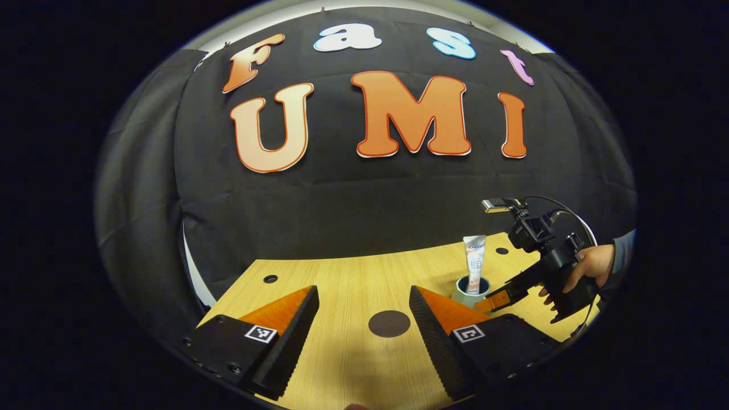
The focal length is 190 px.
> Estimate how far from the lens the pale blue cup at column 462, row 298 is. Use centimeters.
Looks like 32.2 centimeters.
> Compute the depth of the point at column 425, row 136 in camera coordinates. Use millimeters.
Roughly 531 millimeters.
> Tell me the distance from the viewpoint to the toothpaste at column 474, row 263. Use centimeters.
32.8 centimeters.
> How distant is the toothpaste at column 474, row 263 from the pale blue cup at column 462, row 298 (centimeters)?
Roughly 9.9 centimeters in a straight line.
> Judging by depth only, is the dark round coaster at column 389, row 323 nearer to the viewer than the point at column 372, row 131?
Yes.
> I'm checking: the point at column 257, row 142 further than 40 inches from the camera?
No.
